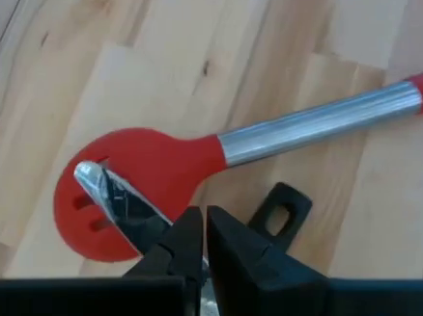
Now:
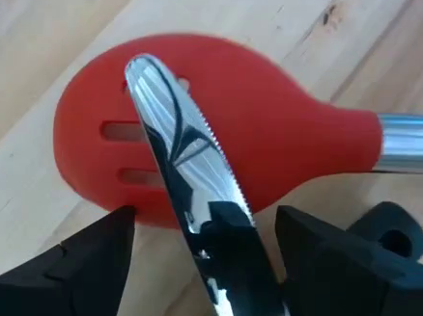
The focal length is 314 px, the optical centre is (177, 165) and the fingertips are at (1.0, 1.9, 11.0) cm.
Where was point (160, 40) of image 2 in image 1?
[95, 142]
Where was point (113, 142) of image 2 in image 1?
[82, 208]
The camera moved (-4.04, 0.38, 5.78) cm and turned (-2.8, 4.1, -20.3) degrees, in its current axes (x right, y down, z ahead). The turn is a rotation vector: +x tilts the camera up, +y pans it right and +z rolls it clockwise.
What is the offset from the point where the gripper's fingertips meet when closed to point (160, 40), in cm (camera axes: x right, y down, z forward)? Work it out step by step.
Same point in image 1: (95, 142)
Lens distortion: small
Without the rotation = (95, 142) rotated by (2.8, -4.1, 20.3) degrees = (87, 94)
Parallax in x = 87 - 160 = -73 px
Pixels from centre = 87 - 177 = -90 px
Depth = (focal length · move right - pixels from centre · move ahead) / parallax = (314 · (-4.04) - (-90) · 5.78) / (-73) = (-1268.56 - (-520.2)) / (-73) = -748.36 / (-73) = 10.3 cm
Right of the camera = (x - centre x) · depth / focal length = (160 - 177) · 10.3 / 314 = -0.6 cm
Down from the camera = (y - centre y) · depth / focal length = (40 - 165) · 10.3 / 314 = -4.1 cm
Offset = (right, down, depth) - fingertips = (-0.6, -4.1, 10.3) - (1.0, 1.9, 11.0) = (-1.6, -6.0, -0.7) cm
Between the fingers? no
